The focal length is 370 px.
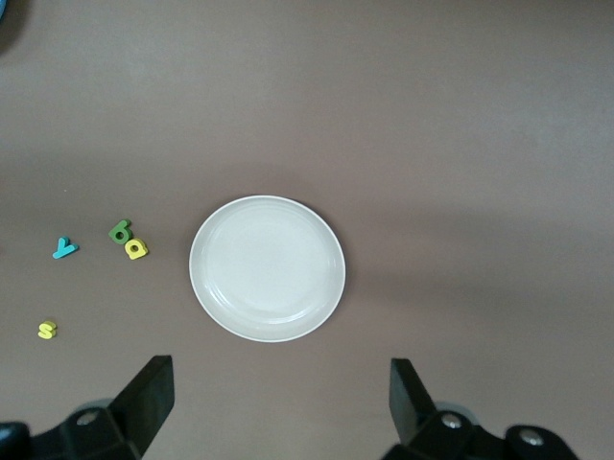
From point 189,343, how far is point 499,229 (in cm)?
44.8

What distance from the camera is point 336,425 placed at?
1.810 ft

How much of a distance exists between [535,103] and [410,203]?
0.181 m

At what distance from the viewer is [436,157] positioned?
447mm

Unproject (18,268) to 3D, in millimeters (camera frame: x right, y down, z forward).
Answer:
(-410, 53, 518)

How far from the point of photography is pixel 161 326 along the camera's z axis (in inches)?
20.80

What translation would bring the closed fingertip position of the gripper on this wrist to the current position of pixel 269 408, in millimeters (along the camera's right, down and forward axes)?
(-50, 206, 389)

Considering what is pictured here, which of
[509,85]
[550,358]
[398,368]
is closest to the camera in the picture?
[398,368]

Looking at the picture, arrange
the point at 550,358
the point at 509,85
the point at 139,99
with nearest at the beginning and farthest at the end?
the point at 509,85 → the point at 139,99 → the point at 550,358

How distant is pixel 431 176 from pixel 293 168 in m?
0.169

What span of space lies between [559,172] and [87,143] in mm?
584

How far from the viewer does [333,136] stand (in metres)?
0.447

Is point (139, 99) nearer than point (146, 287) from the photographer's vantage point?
Yes

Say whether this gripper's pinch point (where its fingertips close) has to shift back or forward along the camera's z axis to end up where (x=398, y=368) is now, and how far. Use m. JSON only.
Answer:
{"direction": "back", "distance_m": 0.026}

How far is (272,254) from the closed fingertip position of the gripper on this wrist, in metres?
0.324

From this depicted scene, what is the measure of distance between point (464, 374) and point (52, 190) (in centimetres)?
61.3

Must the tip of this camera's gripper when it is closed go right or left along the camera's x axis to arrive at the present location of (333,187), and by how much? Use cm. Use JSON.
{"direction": "right", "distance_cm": 4.1}

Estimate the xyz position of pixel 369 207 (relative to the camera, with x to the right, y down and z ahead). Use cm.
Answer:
(7.6, -3.0, 46.6)

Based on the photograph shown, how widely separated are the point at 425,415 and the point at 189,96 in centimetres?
43.7

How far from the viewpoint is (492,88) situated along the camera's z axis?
1.389 ft

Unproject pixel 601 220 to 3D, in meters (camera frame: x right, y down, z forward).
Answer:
(0.360, -0.013, 0.453)

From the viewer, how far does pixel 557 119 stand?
427 mm

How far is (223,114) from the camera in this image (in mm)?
448

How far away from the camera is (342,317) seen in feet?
1.663

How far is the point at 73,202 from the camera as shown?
48.8 cm

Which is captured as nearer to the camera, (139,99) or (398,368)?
(398,368)

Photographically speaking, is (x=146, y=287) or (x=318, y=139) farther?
(x=146, y=287)
